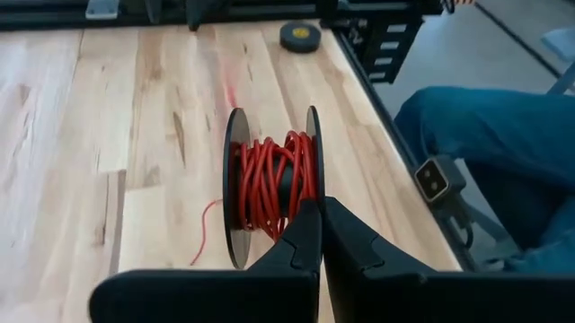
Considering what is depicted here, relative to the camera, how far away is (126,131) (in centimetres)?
40.2

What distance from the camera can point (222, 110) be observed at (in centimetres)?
44.2

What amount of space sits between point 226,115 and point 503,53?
226.3 cm

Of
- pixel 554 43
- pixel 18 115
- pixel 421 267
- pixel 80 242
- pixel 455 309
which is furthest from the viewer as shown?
pixel 554 43

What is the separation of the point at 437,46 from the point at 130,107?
2066 mm

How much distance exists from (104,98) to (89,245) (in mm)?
232

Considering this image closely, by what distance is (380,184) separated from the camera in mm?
390

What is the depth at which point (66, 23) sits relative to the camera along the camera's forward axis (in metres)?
0.512

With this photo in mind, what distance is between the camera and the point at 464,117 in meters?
0.593

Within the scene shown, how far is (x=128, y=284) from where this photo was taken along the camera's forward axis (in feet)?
0.111

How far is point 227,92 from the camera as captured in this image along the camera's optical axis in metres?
0.465

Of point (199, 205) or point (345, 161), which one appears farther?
point (345, 161)

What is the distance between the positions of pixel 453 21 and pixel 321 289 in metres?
2.481

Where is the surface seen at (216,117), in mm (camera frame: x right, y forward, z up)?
(-110, 434, 70)

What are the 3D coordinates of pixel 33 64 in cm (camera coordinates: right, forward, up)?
(-40.8, 45.9, 16.0)

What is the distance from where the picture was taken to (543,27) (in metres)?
2.170

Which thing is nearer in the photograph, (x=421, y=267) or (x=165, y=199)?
(x=421, y=267)

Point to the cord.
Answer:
[269, 179]
